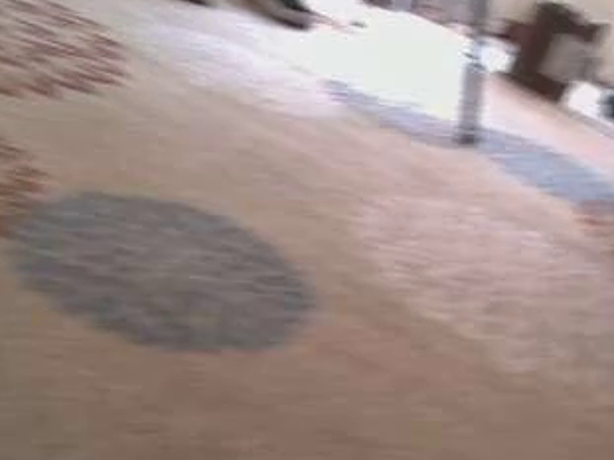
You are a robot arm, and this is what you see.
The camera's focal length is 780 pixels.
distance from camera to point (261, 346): 23.5 in
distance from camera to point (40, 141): 31.7 in
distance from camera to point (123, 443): 17.9 in
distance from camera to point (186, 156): 35.4 in
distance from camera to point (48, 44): 43.0 in
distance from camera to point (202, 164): 35.3 in
